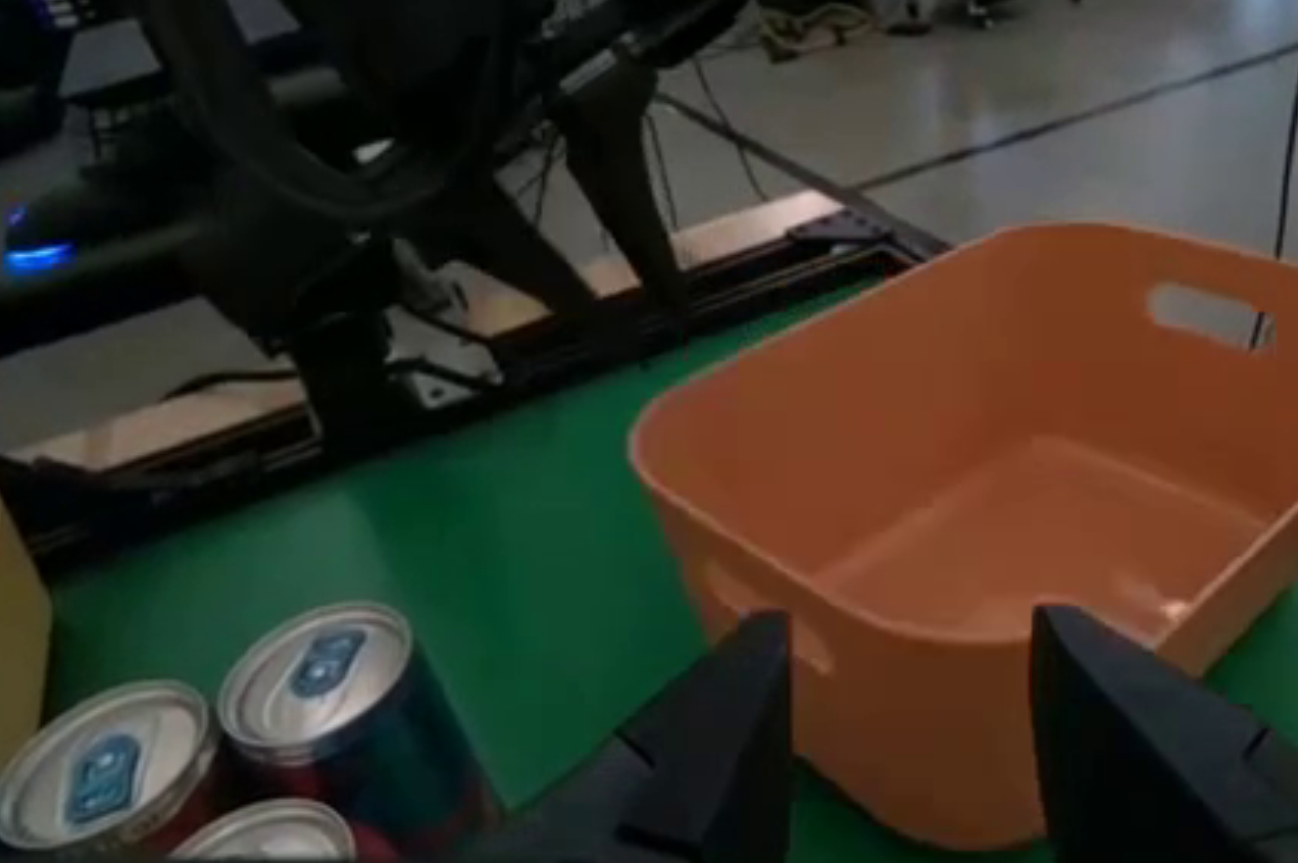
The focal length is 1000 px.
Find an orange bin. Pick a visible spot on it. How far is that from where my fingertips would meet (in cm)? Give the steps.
Where the fingertips would meet: at (891, 646), depth ≈ 10.9 cm
Orange bin: at (1033, 537), depth ≈ 47.5 cm
Ahead = object depth − fingertip depth = 47.5 − 10.9 = 36.6 cm
Right of the fingertips ≈ 10.3 cm
Down from the fingertips ≈ 1.0 cm
Distance = √(ahead² + right² + down²) = √(36.6² + 10.3² + 1.0²) = 38.0 cm
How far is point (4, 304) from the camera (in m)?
0.763
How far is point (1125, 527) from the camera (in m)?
0.471
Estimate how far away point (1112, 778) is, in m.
0.079
